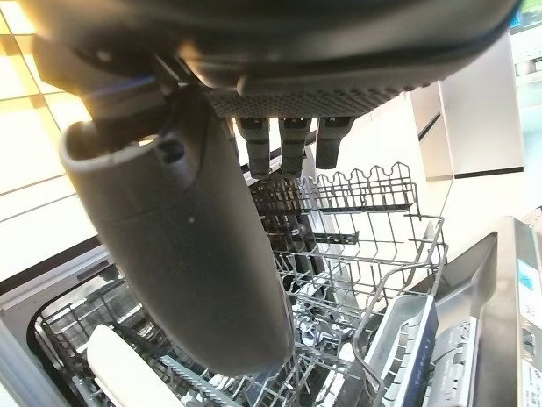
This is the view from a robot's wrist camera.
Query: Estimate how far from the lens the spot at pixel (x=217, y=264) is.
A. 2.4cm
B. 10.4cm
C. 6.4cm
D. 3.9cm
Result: C.
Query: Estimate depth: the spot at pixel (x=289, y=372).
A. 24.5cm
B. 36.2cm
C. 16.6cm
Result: B.
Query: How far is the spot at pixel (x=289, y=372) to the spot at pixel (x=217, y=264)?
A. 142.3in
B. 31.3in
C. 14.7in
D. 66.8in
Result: C.
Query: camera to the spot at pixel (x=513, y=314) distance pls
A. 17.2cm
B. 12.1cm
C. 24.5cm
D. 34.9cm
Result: C.
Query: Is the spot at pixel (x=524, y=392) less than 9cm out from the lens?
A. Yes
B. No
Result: B.
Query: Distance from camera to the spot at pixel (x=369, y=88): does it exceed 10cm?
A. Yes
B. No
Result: B.
